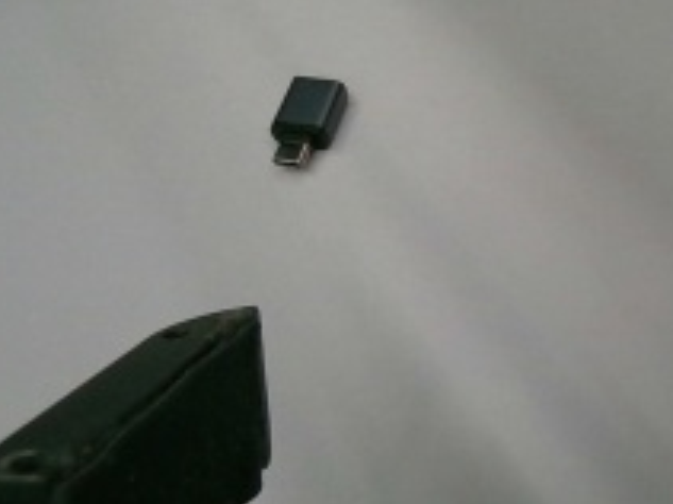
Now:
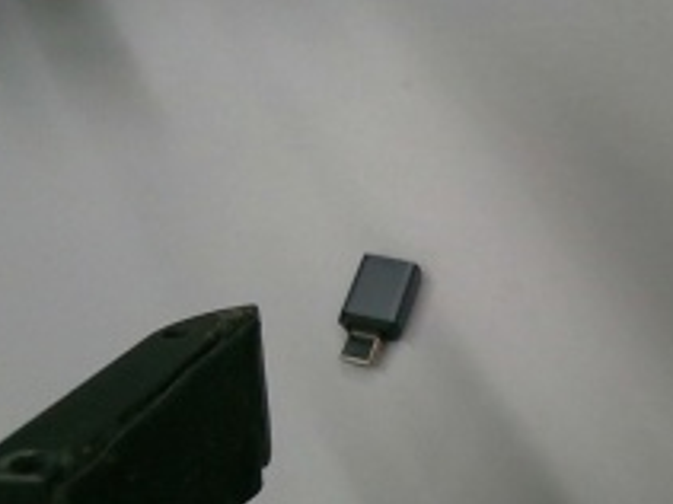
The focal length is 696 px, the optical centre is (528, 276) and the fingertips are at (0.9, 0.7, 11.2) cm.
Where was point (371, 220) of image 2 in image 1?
[302, 55]
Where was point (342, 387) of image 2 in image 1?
[275, 189]
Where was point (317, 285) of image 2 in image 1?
[250, 110]
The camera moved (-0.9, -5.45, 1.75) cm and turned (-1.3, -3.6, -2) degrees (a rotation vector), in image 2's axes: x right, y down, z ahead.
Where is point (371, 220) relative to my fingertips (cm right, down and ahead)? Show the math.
In image 1: (302, 55)
Lens distortion: small
Corrected for the turn = (302, 55) rotated by (1.3, 3.6, 2) degrees = (356, 35)
Shift in y = 35 - 220 = -185 px
Pixels from centre = 35 - 276 = -241 px
Depth = (focal length * move down - pixels from centre * move ahead) / shift = (696 * (-5.45) - (-241) * 1.75) / (-185) = (-3793.2 - (-421.75)) / (-185) = -3371.45 / (-185) = 18.2 cm
Right of the camera = (x - centre x) * depth / focal length = (371 - 528) * 18.2 / 696 = -4.1 cm
Down from the camera = (y - centre y) * depth / focal length = (220 - 276) * 18.2 / 696 = -1.5 cm
Offset = (right, down, depth) - fingertips = (-4.1, -1.5, 18.2) - (0.9, 0.7, 11.2) = (-5.0, -2.2, 7.0) cm
Would closing now pinch that exact spot? no
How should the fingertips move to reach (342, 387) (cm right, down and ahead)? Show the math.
In image 1: (275, 189)
Lens distortion: small
Corrected for the turn = (275, 189) rotated by (1.3, 3.6, 2) degrees = (326, 167)
Shift in y = 167 - 387 = -220 px
Pixels from centre = 167 - 276 = -109 px
Depth = (focal length * move down - pixels from centre * move ahead) / shift = (696 * (-5.45) - (-109) * 1.75) / (-220) = (-3793.2 - (-190.75)) / (-220) = -3602.45 / (-220) = 16.4 cm
Right of the camera = (x - centre x) * depth / focal length = (342 - 528) * 16.4 / 696 = -4.4 cm
Down from the camera = (y - centre y) * depth / focal length = (387 - 276) * 16.4 / 696 = 2.6 cm
Offset = (right, down, depth) - fingertips = (-4.4, 2.6, 16.4) - (0.9, 0.7, 11.2) = (-5.3, 1.9, 5.2) cm
Would closing now pinch that exact spot? no
